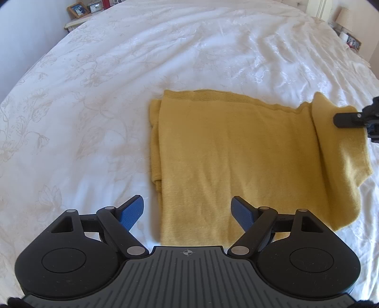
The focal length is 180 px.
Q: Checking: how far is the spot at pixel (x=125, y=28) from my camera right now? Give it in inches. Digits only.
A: 17.2
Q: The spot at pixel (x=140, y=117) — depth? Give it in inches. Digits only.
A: 10.0
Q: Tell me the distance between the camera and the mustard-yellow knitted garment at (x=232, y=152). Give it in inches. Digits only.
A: 9.0
